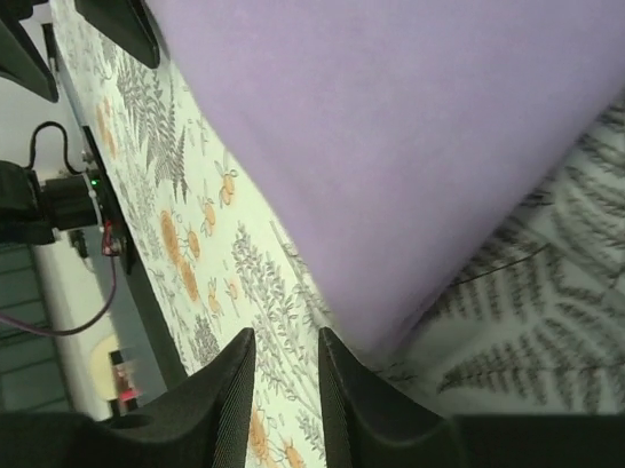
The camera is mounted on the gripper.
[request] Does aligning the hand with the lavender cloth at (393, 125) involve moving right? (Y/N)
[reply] Y
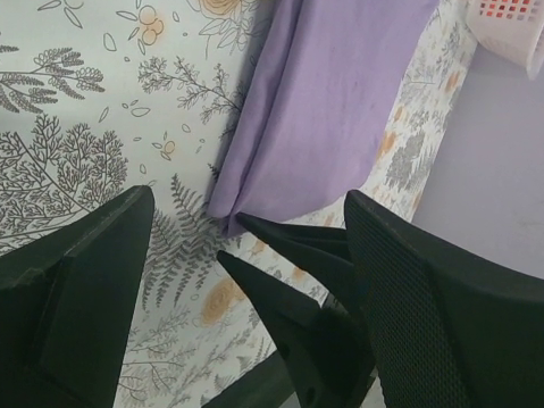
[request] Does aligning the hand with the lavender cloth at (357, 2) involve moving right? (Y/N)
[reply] Y
